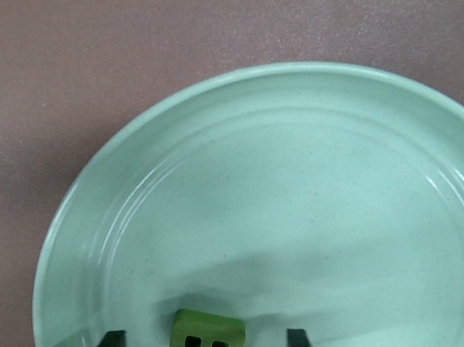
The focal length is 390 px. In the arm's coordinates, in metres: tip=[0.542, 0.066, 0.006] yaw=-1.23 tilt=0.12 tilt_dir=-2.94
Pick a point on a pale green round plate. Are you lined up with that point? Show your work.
Pale green round plate: pixel (390, 223)
Going straight down, the gripper lands at: (205, 345)
Offset right in the picture ≈ 0.077 m
Offset up in the picture ≈ 0.051 m
Picture right, in the arm's axes = (cos(yaw), sin(yaw)) = (cos(-1.23), sin(-1.23)) = (0.334, -0.942)
Picture up, in the arm's axes = (-sin(yaw), cos(yaw)) = (0.942, 0.334)
Move = offset right × picture right + offset up × picture up = 0.077 × (0.334, -0.942) + 0.051 × (0.942, 0.334) = (0.074, -0.056) m
Goal = tip + move = (0.542, 0.066) + (0.074, -0.056) = (0.616, 0.010) m
Distance to move = √(0.074² + (-0.056)²) = 0.093 m
Lined up (within 0.02 m)? 0.093 ≥ 0.02, so no
